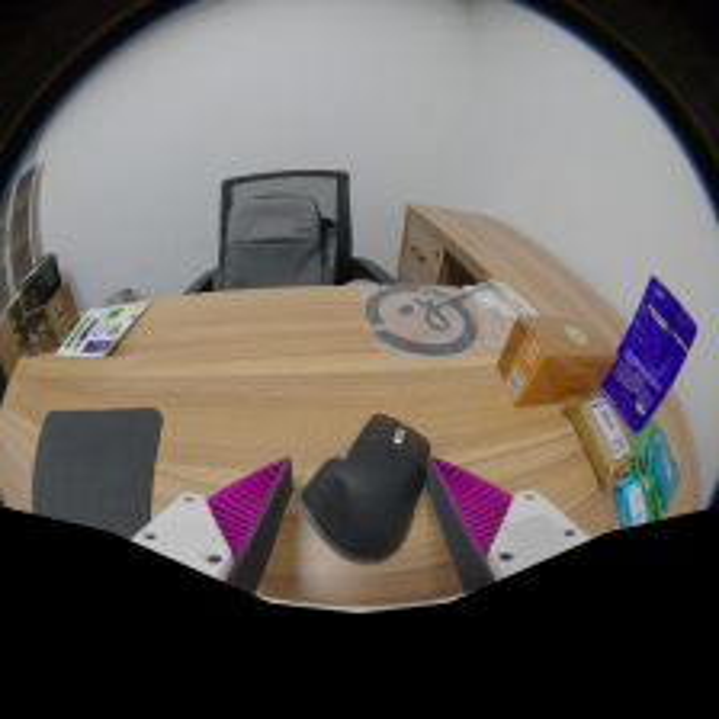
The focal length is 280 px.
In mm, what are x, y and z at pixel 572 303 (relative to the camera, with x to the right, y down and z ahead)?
(495, -128, 502)

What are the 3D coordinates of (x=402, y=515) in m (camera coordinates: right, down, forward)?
(0.027, 0.100, 0.159)

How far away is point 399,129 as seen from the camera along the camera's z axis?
104.2 cm

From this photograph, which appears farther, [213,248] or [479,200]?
[213,248]

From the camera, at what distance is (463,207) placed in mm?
1347

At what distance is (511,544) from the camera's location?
0.067 m

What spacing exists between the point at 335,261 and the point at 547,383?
740 millimetres

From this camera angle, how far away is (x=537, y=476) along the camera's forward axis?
208 mm

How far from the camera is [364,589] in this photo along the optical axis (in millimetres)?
141

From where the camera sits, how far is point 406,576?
149mm

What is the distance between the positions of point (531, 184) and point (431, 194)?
0.602 metres

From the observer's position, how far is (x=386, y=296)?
1.366ft

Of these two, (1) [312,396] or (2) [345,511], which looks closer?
(2) [345,511]

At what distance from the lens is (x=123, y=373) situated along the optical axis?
0.260 m

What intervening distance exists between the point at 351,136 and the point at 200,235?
0.968 metres

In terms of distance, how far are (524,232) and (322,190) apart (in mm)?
830

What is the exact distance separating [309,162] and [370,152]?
12.13 inches

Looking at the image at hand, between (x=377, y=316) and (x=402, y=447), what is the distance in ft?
0.739

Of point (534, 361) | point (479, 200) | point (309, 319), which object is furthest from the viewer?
point (479, 200)

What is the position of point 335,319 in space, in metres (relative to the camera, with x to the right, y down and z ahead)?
(-0.032, -0.051, 0.365)

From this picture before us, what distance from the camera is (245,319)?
355 millimetres

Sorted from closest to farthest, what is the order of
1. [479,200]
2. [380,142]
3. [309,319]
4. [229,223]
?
[309,319] → [229,223] → [380,142] → [479,200]

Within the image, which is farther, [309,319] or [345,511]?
[309,319]
